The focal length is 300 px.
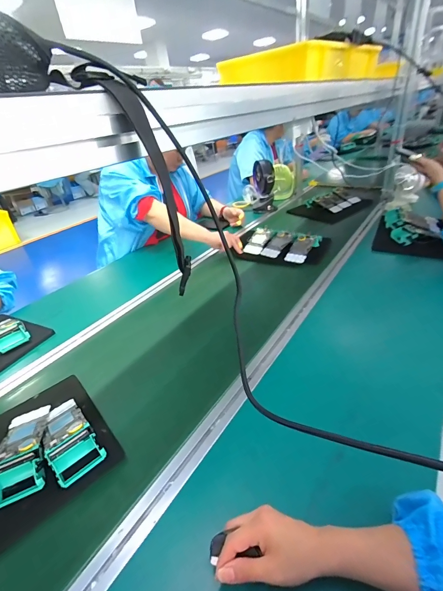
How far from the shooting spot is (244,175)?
2.158 m

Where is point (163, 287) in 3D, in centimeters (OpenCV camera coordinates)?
(-17.9, -2.4, 92.4)

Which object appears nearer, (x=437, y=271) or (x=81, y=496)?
(x=81, y=496)

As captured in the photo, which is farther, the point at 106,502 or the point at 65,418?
the point at 65,418

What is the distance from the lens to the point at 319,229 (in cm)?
152.4

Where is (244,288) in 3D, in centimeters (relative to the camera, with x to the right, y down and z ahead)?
(7.6, -2.3, 99.5)

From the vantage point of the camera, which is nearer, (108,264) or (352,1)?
(108,264)

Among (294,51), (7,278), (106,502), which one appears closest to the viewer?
(106,502)

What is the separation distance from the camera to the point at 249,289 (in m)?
1.003

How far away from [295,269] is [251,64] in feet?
2.054

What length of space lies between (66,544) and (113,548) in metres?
0.086

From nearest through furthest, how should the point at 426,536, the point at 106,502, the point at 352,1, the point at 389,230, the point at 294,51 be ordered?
the point at 426,536
the point at 106,502
the point at 294,51
the point at 389,230
the point at 352,1

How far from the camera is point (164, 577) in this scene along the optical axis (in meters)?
0.475

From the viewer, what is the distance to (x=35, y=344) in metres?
0.783

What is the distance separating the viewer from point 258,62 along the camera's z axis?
80.0cm

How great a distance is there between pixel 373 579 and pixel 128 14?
113.0cm

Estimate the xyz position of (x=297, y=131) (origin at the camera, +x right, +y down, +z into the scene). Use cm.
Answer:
(19.5, -42.0, 77.2)

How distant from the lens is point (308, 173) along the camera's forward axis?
211.3 cm

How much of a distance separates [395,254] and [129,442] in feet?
3.707

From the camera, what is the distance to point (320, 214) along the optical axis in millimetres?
1582

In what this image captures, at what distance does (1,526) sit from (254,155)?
2158mm

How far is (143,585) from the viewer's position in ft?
1.518

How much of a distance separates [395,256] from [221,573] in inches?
45.02
